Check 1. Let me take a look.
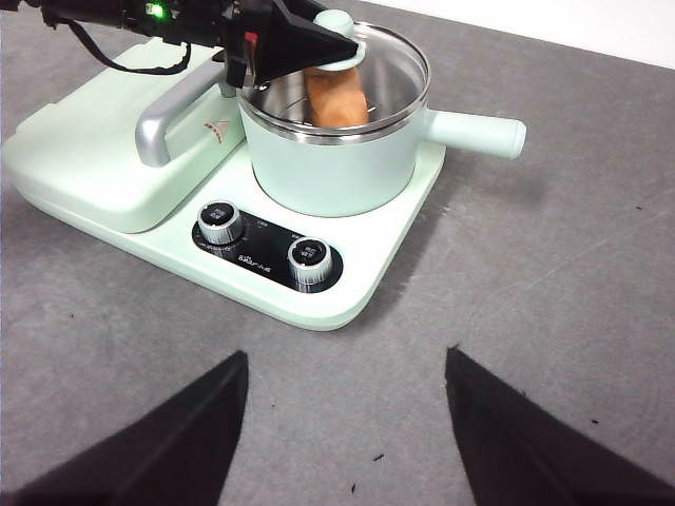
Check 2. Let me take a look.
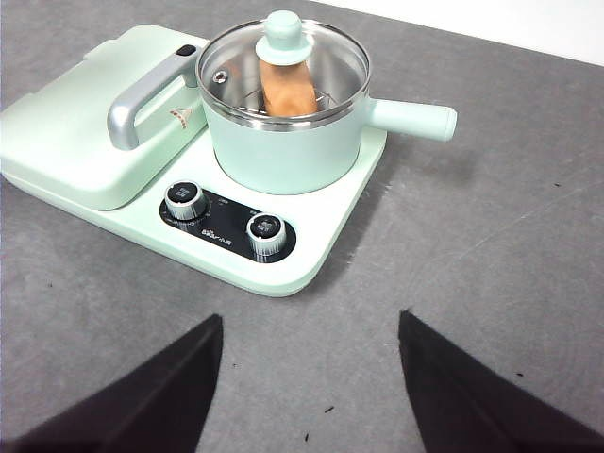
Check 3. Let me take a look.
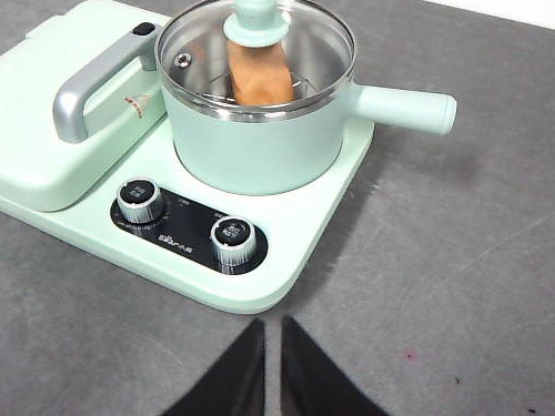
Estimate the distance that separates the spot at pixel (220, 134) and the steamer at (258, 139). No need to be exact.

3 cm

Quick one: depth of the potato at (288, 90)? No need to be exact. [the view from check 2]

38 cm

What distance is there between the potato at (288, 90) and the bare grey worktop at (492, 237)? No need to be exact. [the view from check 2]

26 cm

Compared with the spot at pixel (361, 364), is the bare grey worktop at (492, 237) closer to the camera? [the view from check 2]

no

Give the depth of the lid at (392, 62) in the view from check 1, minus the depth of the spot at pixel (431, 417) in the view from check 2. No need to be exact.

32 cm

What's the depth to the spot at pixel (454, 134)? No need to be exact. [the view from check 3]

55 cm

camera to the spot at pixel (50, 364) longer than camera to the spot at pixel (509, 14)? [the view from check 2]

no

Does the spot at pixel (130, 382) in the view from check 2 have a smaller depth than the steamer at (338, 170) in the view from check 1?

yes

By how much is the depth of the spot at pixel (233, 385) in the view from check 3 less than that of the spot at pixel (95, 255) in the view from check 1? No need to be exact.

37 cm

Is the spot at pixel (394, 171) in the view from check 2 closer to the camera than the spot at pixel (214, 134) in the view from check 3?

no

